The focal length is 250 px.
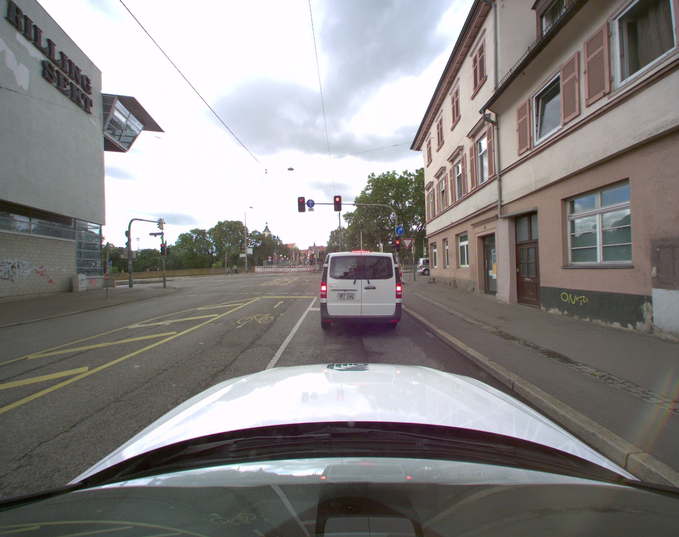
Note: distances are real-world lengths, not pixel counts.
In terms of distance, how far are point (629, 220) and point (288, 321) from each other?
26.4ft

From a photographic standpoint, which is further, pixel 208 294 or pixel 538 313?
pixel 208 294

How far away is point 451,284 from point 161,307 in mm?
14137

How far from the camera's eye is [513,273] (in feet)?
29.5

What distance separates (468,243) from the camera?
12.2 meters

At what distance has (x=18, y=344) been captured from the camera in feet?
17.7

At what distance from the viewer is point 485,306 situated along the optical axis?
28.2ft

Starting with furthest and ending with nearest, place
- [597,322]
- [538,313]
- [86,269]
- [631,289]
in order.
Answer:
1. [86,269]
2. [538,313]
3. [597,322]
4. [631,289]

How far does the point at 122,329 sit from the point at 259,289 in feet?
28.2

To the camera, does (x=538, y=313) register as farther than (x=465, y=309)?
No

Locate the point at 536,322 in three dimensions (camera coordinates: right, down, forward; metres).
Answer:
(4.72, 1.35, 6.25)

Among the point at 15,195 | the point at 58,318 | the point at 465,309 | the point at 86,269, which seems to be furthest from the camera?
the point at 86,269

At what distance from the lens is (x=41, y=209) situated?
13.4 metres

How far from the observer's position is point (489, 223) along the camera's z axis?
10.2m

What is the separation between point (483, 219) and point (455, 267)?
4.21m

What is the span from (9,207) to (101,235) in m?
8.13

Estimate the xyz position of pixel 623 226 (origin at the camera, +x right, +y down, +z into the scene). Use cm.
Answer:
(602, -87, 547)

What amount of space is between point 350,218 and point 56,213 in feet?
116

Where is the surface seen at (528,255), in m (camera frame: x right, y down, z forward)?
(6.16, -0.38, 8.48)

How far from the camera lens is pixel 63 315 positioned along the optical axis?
9.40 m

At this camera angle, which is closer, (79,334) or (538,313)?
(79,334)

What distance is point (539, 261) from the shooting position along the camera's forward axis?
7611mm

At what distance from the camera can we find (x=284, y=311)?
8545mm
